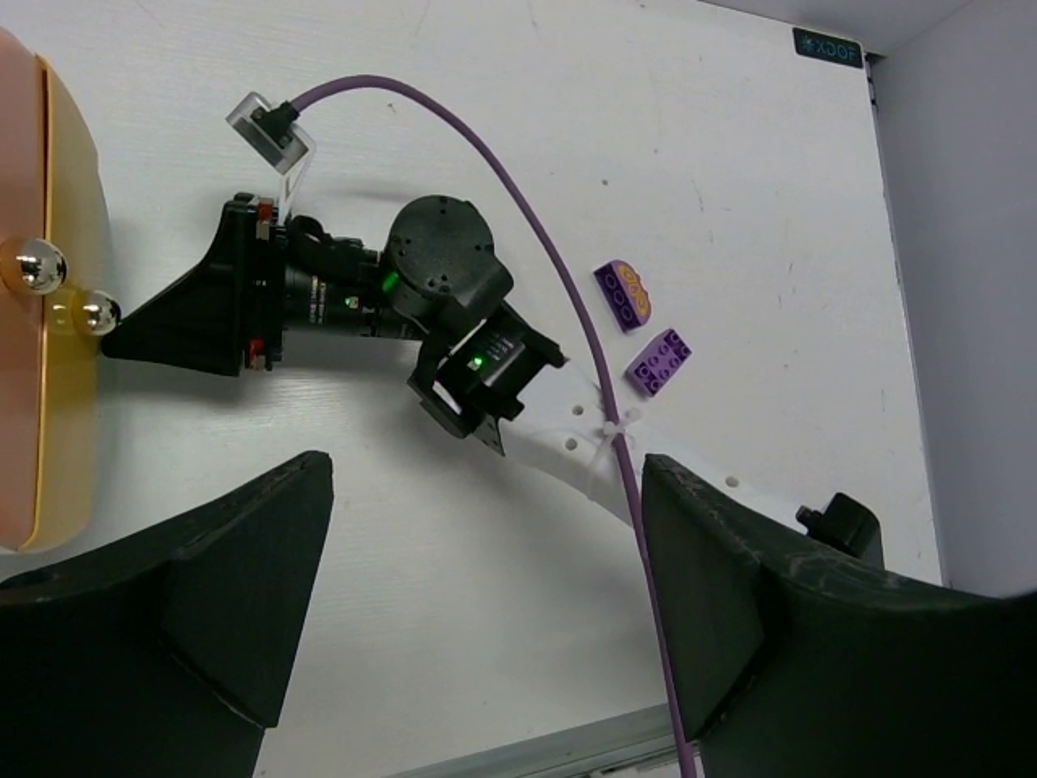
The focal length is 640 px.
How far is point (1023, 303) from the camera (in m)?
0.676
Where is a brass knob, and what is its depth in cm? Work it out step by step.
Pixel: (34, 268)
Endpoints: (34, 239), (34, 294)
Span in the image = 294 - 239 = 55 px
Physical span ≈ 2.1 cm
Depth = focal length · physical span / span in the image = 640 · 2.1 / 55 = 24.4 cm
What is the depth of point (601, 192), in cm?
60.0
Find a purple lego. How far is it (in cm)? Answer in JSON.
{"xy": [668, 352], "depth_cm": 58.4}
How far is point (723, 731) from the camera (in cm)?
9.1
